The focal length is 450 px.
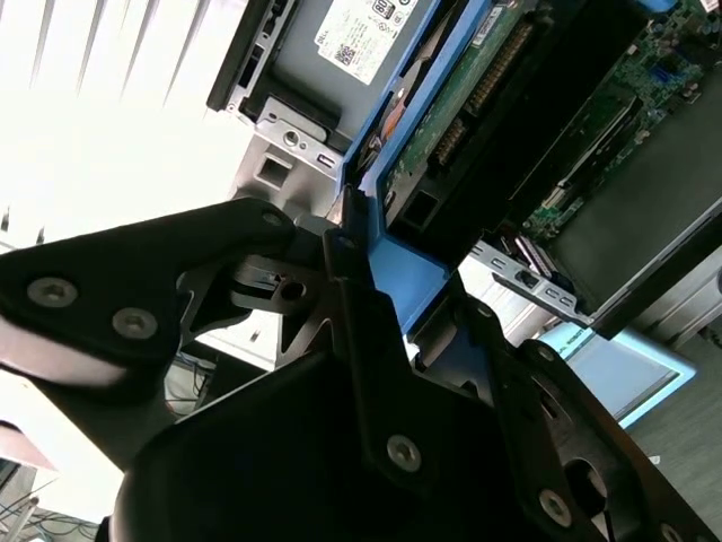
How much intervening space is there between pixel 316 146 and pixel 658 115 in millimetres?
349

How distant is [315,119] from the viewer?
0.29 metres

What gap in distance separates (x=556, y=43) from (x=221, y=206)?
85 millimetres

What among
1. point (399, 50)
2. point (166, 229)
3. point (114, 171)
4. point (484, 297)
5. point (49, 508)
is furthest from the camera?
point (49, 508)

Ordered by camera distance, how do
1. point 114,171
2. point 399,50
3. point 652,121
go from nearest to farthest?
point 399,50 < point 652,121 < point 114,171

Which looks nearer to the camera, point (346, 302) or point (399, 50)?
point (346, 302)

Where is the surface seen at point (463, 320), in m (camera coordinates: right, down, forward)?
(0.028, 0.014, 0.120)

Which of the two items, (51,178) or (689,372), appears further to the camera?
(689,372)

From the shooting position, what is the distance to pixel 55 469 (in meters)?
0.07

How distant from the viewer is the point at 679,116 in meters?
0.41

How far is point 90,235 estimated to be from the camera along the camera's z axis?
7.9cm

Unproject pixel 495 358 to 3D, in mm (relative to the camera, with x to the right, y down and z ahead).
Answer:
(31, 20, 101)

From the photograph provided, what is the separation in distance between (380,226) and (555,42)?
62mm

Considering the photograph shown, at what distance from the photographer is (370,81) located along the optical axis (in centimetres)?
28.4

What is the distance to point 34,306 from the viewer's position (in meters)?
0.06

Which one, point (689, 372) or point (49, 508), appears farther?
point (49, 508)

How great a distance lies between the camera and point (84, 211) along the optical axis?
0.51 meters

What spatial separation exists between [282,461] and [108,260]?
4.6 centimetres

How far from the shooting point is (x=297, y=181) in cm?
47.6

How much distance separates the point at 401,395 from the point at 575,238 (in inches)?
17.44

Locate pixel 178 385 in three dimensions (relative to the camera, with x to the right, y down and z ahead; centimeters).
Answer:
(-64.6, 41.9, 158.8)

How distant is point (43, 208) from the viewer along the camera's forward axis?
504mm

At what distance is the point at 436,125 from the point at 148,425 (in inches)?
4.24
